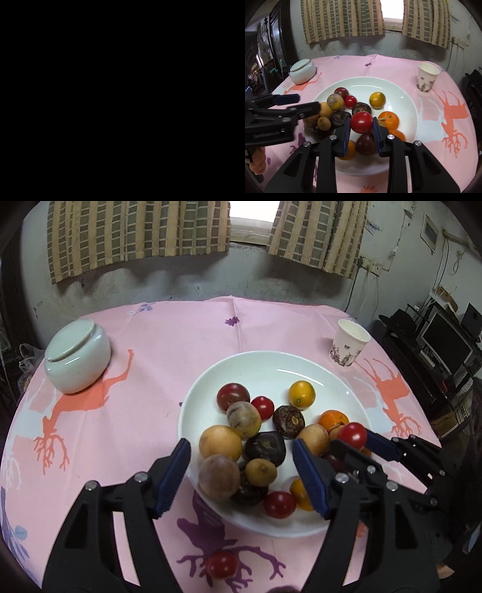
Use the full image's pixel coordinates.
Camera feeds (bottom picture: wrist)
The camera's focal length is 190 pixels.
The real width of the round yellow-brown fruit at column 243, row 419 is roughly 39 mm.
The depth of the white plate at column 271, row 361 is 283 mm.
